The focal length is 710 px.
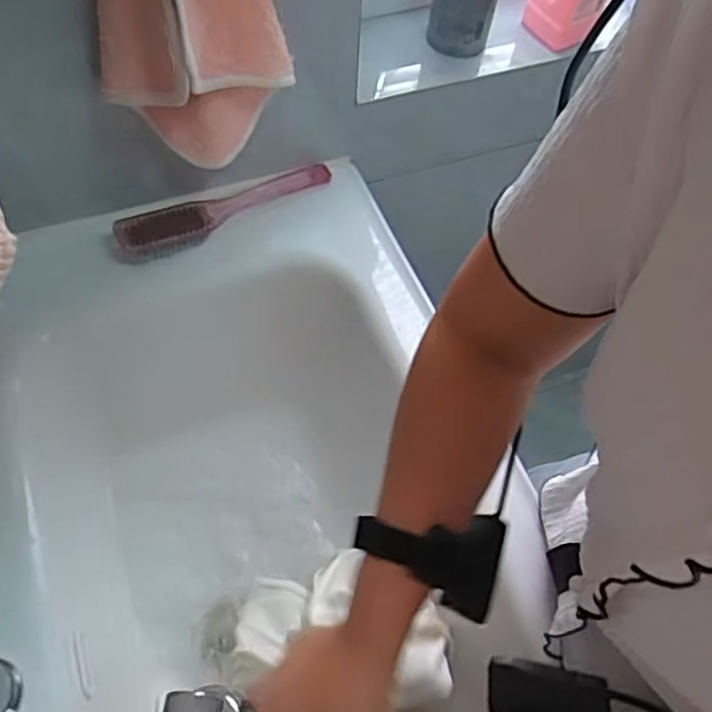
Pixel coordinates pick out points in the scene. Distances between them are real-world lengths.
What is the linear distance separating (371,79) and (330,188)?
208 mm

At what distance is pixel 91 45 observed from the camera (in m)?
0.594

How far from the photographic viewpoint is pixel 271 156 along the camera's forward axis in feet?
2.522

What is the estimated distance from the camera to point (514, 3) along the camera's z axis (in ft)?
2.900

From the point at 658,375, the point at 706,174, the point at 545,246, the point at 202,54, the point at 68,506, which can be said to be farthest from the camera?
the point at 68,506

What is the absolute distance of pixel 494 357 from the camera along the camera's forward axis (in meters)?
0.417

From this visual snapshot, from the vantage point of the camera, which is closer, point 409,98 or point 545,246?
point 545,246

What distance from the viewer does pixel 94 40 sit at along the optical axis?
1.932ft

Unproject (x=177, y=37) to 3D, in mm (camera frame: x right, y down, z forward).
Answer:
(-126, -225, 502)

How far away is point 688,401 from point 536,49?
0.695 metres

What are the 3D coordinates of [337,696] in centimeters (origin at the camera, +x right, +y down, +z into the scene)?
(-1.2, 21.7, 45.2)

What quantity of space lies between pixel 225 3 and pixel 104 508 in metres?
0.468

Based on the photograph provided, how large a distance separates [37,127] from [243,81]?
20.1cm

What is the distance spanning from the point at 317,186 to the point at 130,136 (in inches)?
7.91

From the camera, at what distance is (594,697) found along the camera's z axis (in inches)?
16.72

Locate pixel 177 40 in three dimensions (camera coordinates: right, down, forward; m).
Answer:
(-0.126, -0.224, 0.504)

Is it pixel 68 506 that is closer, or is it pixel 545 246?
pixel 545 246

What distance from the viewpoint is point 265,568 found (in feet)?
2.316

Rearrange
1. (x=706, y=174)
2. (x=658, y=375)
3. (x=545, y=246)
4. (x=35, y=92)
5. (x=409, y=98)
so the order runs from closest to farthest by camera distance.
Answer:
(x=706, y=174)
(x=658, y=375)
(x=545, y=246)
(x=35, y=92)
(x=409, y=98)

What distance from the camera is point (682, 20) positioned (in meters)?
0.253

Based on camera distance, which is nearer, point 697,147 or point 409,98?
point 697,147

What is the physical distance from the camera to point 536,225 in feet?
1.194

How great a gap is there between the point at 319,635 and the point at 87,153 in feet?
1.619
